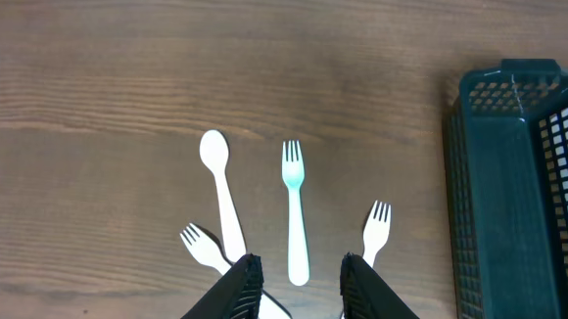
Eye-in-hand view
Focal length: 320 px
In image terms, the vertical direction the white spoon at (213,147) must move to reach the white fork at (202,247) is down.
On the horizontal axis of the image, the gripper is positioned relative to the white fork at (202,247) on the right.
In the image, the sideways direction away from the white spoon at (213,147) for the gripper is right.
